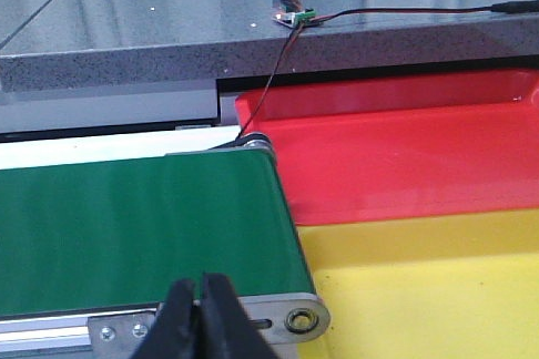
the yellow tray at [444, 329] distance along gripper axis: 17 cm.
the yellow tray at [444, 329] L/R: Right.
